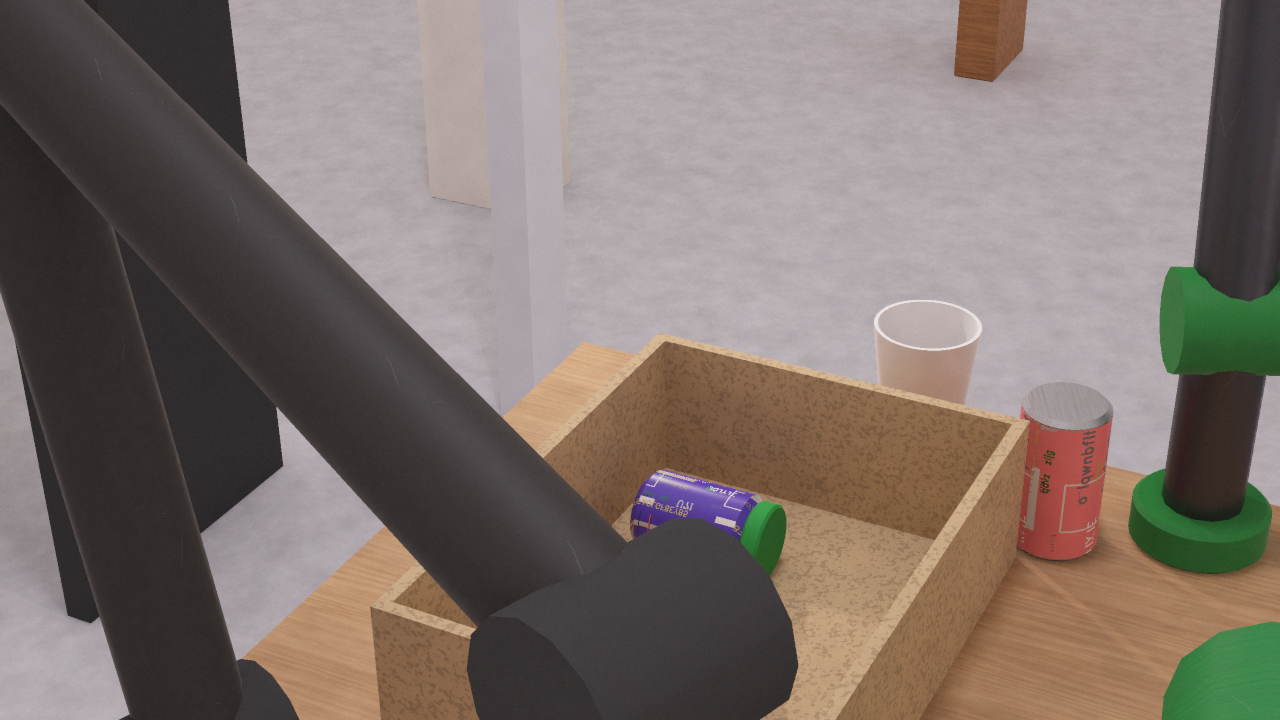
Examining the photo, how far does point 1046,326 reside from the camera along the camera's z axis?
3.608 m

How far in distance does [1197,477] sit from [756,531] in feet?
1.079

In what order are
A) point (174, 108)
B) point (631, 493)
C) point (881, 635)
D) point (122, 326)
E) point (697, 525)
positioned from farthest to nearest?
point (631, 493) > point (881, 635) > point (122, 326) > point (174, 108) > point (697, 525)

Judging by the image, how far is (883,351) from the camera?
4.991ft

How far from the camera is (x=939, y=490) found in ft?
4.699

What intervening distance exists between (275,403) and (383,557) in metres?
0.684

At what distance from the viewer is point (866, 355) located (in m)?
3.516

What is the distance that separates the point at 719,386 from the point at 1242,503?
0.401m

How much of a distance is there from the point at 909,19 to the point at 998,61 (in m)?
0.476

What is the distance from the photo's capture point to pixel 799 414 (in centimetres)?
146.1

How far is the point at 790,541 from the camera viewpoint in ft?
4.774

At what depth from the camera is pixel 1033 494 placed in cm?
141.2

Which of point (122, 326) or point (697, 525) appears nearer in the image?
point (697, 525)

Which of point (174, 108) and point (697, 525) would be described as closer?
point (697, 525)

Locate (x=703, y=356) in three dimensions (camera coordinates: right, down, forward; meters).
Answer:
(0.049, -0.003, 1.480)

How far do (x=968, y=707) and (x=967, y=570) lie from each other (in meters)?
0.092

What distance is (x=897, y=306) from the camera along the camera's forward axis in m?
1.561

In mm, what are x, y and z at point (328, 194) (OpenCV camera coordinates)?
(-678, -360, 4162)

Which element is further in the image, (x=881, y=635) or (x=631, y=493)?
(x=631, y=493)

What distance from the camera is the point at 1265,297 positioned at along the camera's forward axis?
52.45 inches

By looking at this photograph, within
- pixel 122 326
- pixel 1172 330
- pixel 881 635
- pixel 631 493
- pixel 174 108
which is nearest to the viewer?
pixel 174 108

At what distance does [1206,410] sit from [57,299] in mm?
817

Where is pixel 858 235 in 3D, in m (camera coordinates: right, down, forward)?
(0.453, -0.258, 3.960)
